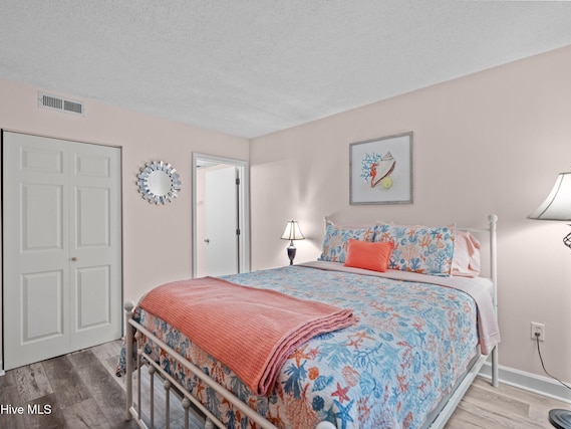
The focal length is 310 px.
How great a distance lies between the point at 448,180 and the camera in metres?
2.70

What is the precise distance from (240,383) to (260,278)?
1.14 m

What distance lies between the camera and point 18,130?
2598 mm

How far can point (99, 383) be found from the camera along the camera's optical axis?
2331 mm

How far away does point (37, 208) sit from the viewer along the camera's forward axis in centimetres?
269

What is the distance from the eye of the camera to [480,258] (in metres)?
2.52

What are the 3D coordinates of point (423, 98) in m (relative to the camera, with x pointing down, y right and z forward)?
(-1.03, 1.24, 2.82)

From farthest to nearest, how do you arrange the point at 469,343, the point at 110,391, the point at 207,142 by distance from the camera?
the point at 207,142, the point at 110,391, the point at 469,343

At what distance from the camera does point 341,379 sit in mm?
961

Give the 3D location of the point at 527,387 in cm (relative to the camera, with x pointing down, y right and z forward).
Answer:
(125, 175, 230)

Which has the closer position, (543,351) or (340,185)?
(543,351)

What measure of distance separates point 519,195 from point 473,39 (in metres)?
1.15

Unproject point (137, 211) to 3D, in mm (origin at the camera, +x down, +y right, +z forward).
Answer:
(-32, -1588, 3352)

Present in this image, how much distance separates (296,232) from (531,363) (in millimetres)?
2324

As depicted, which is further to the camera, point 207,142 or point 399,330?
point 207,142

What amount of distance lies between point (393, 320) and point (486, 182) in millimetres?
1723

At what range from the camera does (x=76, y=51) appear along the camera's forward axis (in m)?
2.14

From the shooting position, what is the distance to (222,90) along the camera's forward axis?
9.28 ft

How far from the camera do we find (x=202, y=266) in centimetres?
505

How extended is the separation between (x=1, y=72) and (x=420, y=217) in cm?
366

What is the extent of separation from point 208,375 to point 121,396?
1.31 meters

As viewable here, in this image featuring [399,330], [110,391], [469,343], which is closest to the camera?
[399,330]

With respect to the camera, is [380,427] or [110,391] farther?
[110,391]
